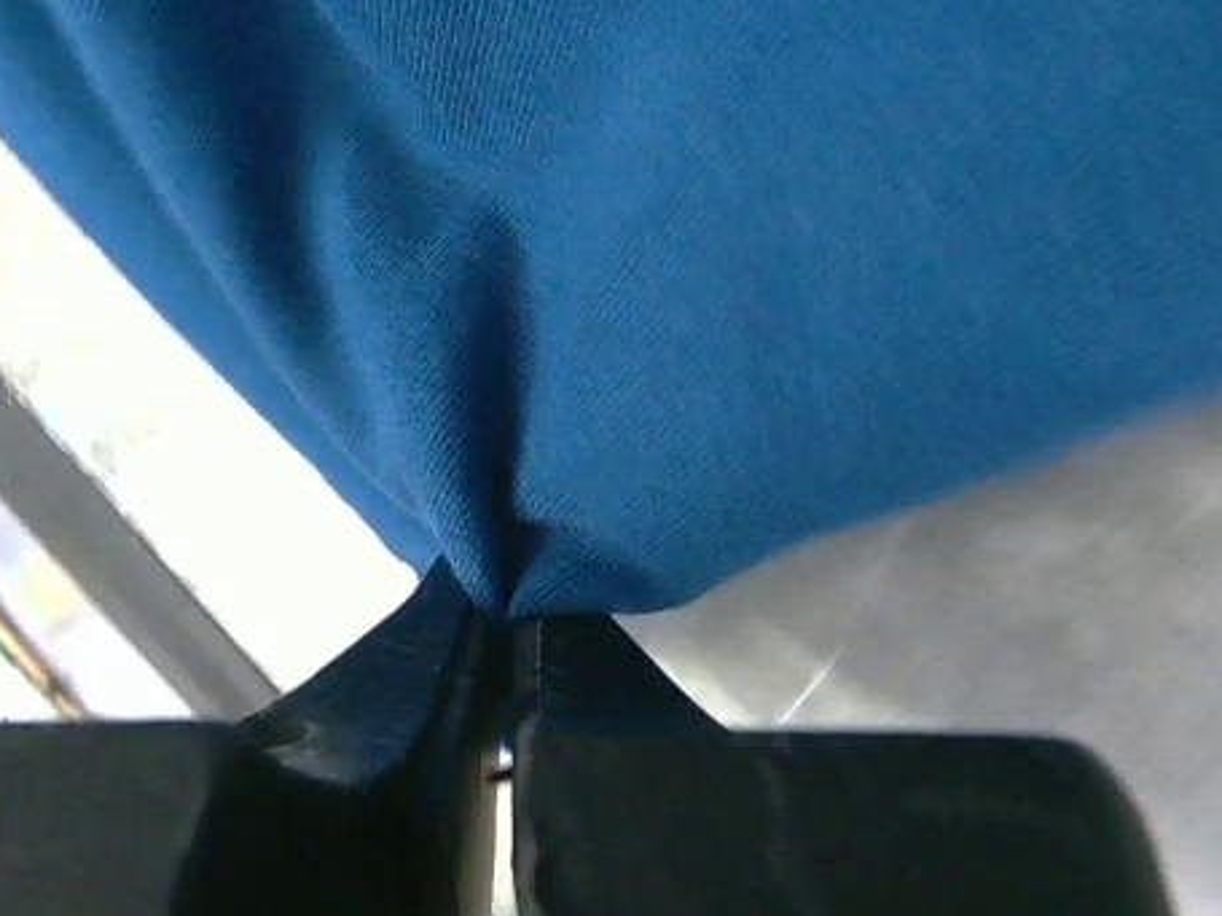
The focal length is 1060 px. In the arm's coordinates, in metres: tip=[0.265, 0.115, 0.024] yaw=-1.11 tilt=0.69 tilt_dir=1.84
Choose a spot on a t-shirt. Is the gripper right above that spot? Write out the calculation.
T-shirt: at (750, 167)
Going straight down, the gripper lands at: (574, 483)
Gap right in the picture ≈ 0.025 m
Gap up in the picture ≈ 0.064 m
Picture right, in the arm's axes = (cos(yaw), sin(yaw)) = (cos(-1.11), sin(-1.11)) = (0.445, -0.896)
Picture up, in the arm's axes = (-sin(yaw), cos(yaw)) = (0.896, 0.445)
Move = gap right × picture right + gap up × picture up = 0.025 × (0.445, -0.896) + 0.064 × (0.896, 0.445) = (0.068, 0.006) m
New position = tip + move = (0.265, 0.115) + (0.068, 0.006) = (0.333, 0.121) m
Distance to move = √(0.068² + 0.006²) = 0.068 m
Lined up (within 0.02 m)? 0.068 ≥ 0.02, so no
